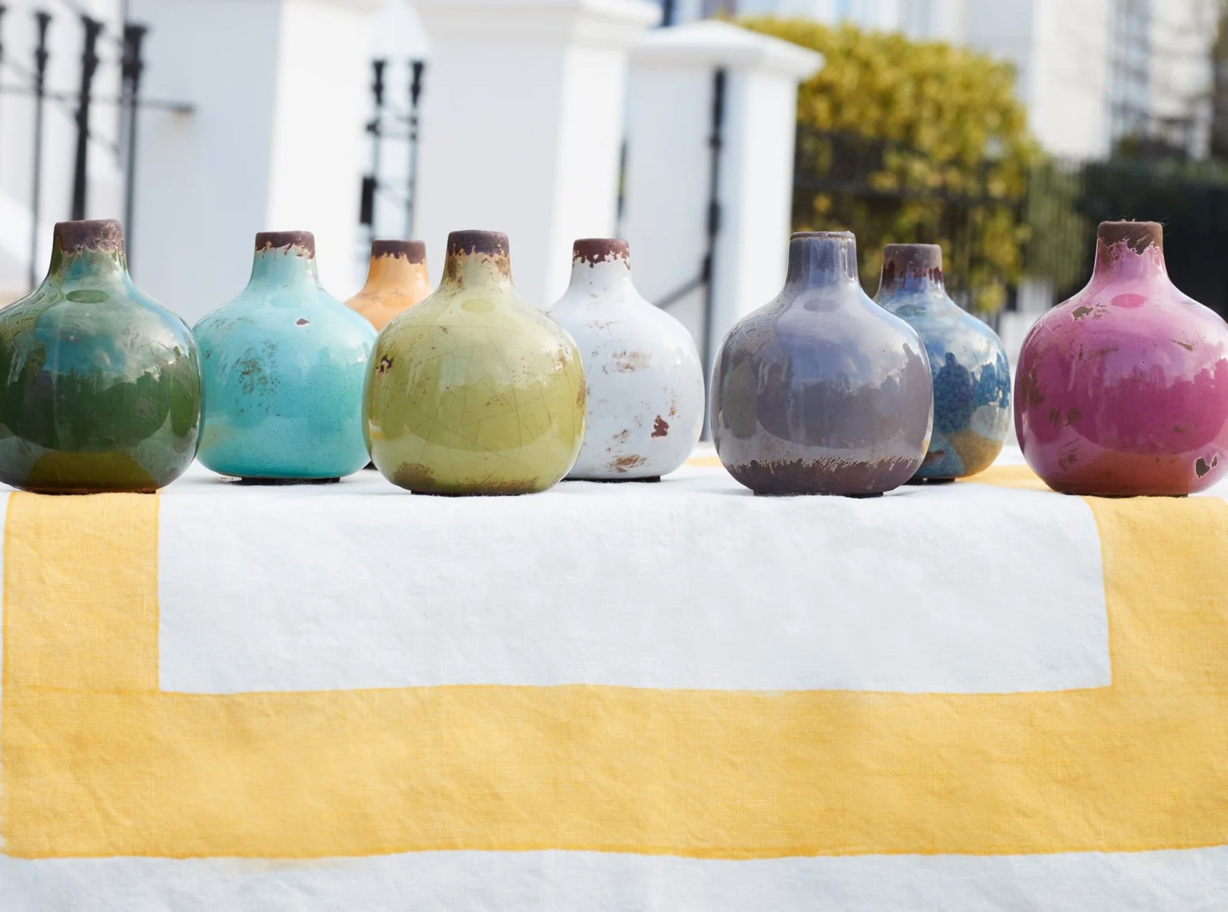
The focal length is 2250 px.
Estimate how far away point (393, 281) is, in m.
1.058
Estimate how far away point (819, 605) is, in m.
0.859
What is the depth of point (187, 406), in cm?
88.3
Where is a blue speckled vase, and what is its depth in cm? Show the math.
Location: (284, 374)
Opposite edges: (281, 482), (286, 231)
Size in pixels = sqrt((286 - 281)^2 + (482 - 231)^2) = 251 px
True size: about 10.6 cm
Depth = focal length * true size / size in pixels = 2250 * 10.6 / 251 = 95.0 cm
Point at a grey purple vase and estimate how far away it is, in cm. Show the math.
Location: (822, 384)
Opposite edges: (822, 231), (822, 492)
Size in pixels = 492 - 231 = 261 px
True size: about 10.5 cm
Depth = focal length * true size / size in pixels = 2250 * 10.5 / 261 = 90.5 cm
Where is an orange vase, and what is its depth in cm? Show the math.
Location: (392, 280)
Opposite edges: (368, 319), (417, 241)
Size in pixels = sqrt((417 - 368)^2 + (319 - 241)^2) = 92 px
True size: about 4.3 cm
Depth = focal length * true size / size in pixels = 2250 * 4.3 / 92 = 105.2 cm
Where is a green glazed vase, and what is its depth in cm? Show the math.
Location: (474, 384)
Opposite edges: (472, 492), (479, 231)
Size in pixels = sqrt((479 - 472)^2 + (492 - 231)^2) = 261 px
True size: about 10.2 cm
Depth = focal length * true size / size in pixels = 2250 * 10.2 / 261 = 87.9 cm
